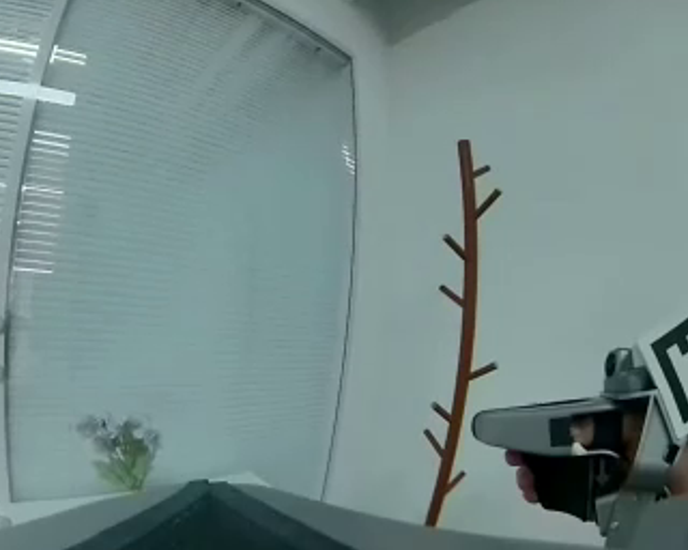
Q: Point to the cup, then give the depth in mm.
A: not in view
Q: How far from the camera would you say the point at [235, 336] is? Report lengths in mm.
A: 874 millimeters
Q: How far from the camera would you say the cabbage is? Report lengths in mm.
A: not visible
